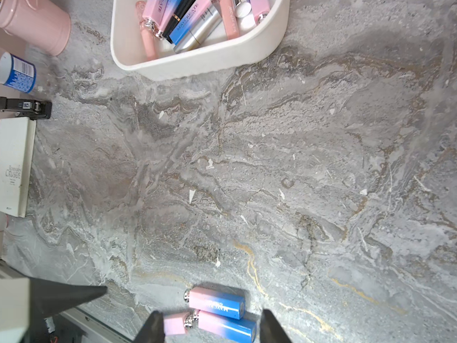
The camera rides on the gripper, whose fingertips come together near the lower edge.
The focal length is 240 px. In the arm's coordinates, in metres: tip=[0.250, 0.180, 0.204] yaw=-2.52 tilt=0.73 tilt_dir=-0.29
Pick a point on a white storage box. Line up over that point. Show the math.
White storage box: at (220, 54)
Where the gripper would land: (296, 253)
Gap right in the image ~ -0.068 m
Gap up in the image ~ 0.209 m
Image right, in the arm's axes = (cos(yaw), sin(yaw)) = (cos(-2.52), sin(-2.52)) = (-0.813, -0.582)
Image up, in the arm's axes = (-sin(yaw), cos(yaw)) = (0.582, -0.813)
Move = gap right * image right + gap up * image up = -0.068 * (-0.813, -0.582) + 0.209 * (0.582, -0.813) = (0.177, -0.130) m
Goal = tip + move = (0.250, 0.180) + (0.177, -0.130) = (0.427, 0.050) m
Length of the move = sqrt(0.177**2 + (-0.130)**2) = 0.220 m
Lined up before moving (within 0.02 m)? 0.220 >= 0.02, so no
